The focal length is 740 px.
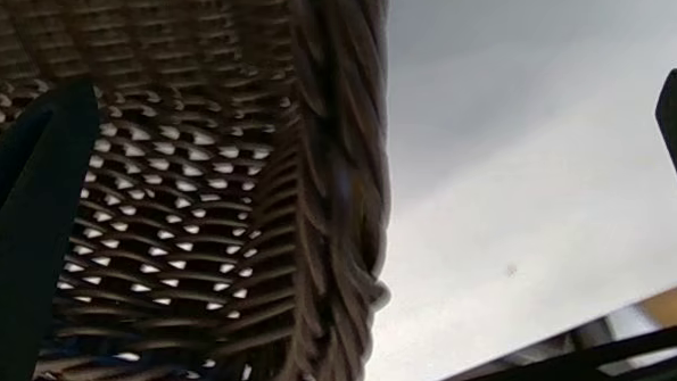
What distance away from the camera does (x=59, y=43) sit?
226 millimetres

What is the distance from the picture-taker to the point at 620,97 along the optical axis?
11.02 inches

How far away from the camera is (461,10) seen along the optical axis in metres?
0.26

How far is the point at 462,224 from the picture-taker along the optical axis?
31.1cm

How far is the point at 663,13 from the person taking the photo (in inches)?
10.44
